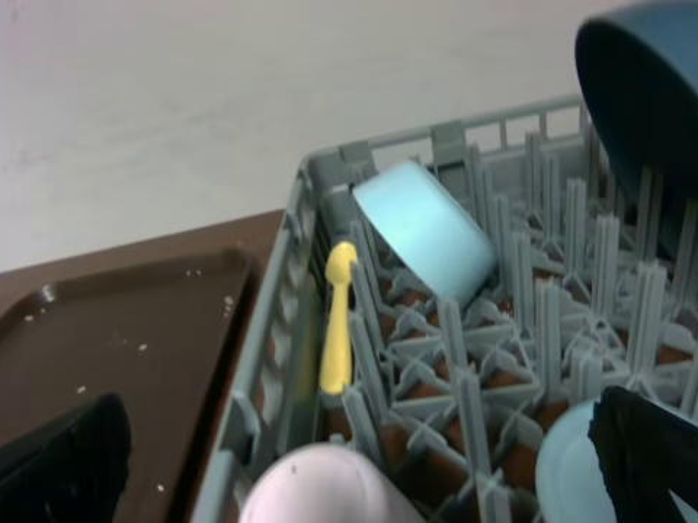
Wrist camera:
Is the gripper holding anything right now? No, its dark fingers are apart and don't seem to be holding anything.
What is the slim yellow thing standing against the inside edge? It looks like a small yellow spoon.
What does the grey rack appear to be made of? It appears to be made of plastic.
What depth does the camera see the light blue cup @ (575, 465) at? 15.4 centimetres
